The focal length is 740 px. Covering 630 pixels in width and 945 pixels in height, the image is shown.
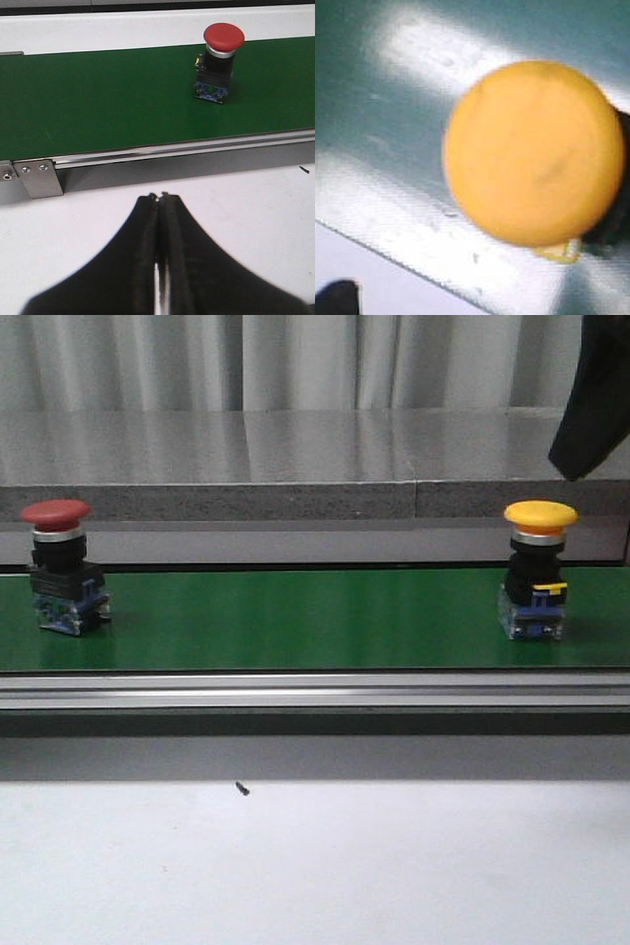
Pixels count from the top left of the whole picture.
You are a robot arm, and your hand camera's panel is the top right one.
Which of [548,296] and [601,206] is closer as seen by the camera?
[601,206]

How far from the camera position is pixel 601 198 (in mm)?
151

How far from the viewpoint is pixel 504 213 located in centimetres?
15.4

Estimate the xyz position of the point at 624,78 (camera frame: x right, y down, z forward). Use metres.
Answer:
(0.045, -0.024, 0.219)

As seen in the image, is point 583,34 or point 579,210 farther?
point 583,34

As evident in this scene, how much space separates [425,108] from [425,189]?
0.025 metres

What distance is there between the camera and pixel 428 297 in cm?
30.7

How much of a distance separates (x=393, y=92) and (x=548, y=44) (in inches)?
2.06

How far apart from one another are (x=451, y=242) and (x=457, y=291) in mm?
15

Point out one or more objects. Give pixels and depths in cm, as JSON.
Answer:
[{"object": "yellow button", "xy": [534, 154], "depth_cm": 15.3}]

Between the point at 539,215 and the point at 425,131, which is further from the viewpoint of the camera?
the point at 425,131

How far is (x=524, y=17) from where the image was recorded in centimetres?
23.1

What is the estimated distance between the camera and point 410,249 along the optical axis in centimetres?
23.8

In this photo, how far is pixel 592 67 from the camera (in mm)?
222

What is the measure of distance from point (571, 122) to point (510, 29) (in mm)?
87

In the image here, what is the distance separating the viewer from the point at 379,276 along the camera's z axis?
31.4 centimetres

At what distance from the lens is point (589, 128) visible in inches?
5.92

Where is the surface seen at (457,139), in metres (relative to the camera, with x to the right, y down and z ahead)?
(-0.003, -0.004, 0.160)
